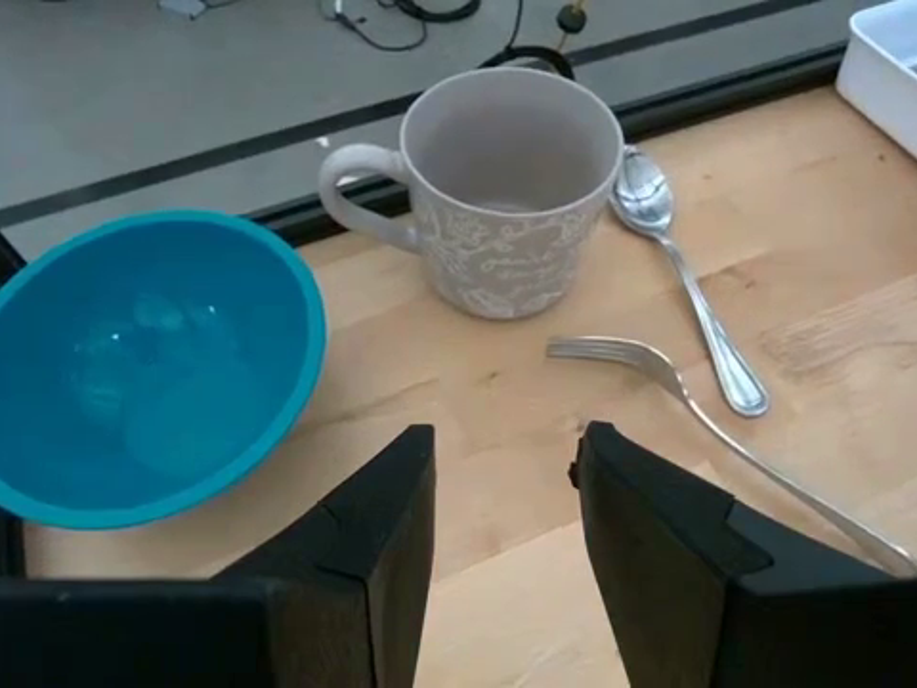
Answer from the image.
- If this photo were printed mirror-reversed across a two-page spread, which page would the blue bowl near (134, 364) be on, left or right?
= right
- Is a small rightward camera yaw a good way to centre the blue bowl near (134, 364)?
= no
